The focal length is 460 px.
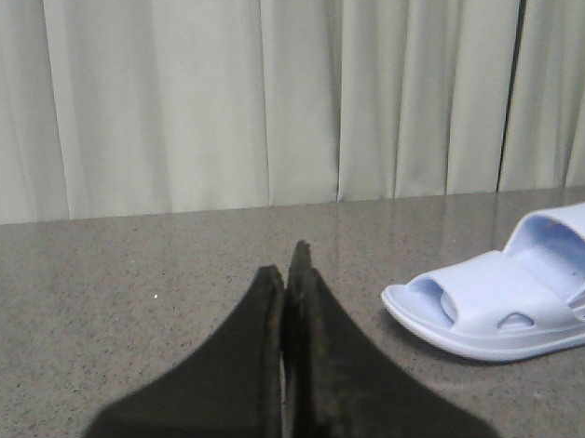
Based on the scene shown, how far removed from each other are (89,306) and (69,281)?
0.07 m

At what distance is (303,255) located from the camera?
0.13 m

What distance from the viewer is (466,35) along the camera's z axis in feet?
2.36

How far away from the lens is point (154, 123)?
2.310ft

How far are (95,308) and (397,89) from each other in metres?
0.55

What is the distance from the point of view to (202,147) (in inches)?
28.61

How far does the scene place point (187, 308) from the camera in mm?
473

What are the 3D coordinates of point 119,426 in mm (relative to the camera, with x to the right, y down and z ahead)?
(-19, 23, 53)

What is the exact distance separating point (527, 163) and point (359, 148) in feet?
1.03

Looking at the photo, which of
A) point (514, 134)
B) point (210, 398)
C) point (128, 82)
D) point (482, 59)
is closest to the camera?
point (210, 398)

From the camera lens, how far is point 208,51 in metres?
0.67

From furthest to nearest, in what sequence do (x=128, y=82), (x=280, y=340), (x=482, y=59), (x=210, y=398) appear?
(x=482, y=59) > (x=128, y=82) > (x=280, y=340) > (x=210, y=398)

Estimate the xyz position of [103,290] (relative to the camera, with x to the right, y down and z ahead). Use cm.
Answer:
(-20.9, 7.9, 51.3)

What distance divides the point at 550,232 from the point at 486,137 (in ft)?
1.24

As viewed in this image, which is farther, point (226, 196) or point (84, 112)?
point (226, 196)

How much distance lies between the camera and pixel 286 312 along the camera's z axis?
0.379 feet

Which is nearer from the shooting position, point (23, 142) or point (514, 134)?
point (23, 142)

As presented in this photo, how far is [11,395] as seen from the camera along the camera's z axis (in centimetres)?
36.1

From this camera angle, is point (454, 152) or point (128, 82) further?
point (454, 152)

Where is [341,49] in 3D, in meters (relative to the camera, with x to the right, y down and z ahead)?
(0.075, -0.260, 0.690)

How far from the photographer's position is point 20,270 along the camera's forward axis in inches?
22.43

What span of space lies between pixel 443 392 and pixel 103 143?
0.59 meters

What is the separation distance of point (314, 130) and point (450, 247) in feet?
0.92
